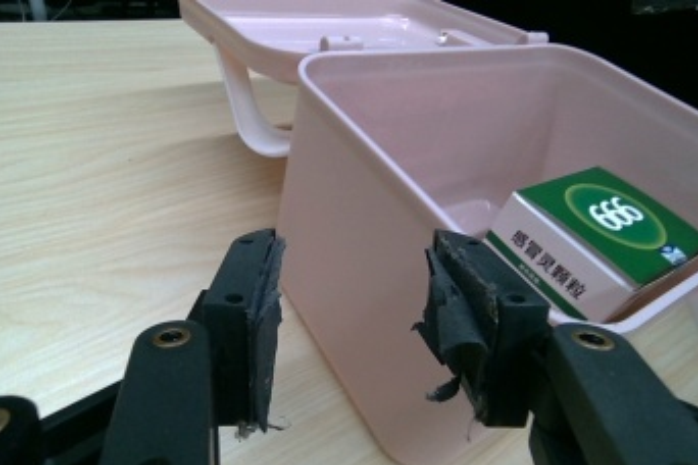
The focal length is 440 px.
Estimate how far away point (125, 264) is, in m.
0.252
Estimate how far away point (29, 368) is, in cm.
20.1
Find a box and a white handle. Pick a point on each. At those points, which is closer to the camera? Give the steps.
Box: at (586, 237), depth ≈ 21.8 cm
White handle: at (266, 137), depth ≈ 25.8 cm
Compare the depths: 21.8 < 25.8
Closer: box
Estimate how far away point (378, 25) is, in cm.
37.2
